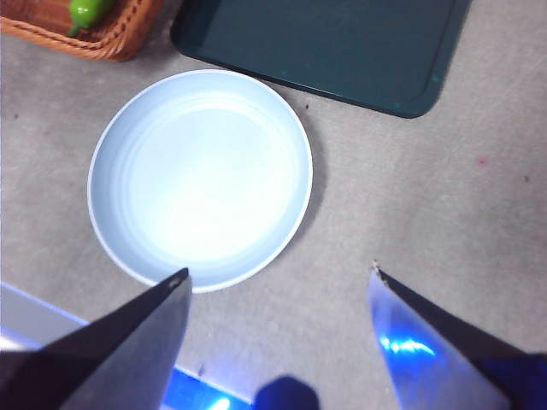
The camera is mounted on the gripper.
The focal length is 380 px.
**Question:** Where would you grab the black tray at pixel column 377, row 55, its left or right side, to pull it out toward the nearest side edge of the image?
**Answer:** right

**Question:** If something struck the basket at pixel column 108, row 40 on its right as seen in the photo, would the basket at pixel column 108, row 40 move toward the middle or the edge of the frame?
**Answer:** the edge

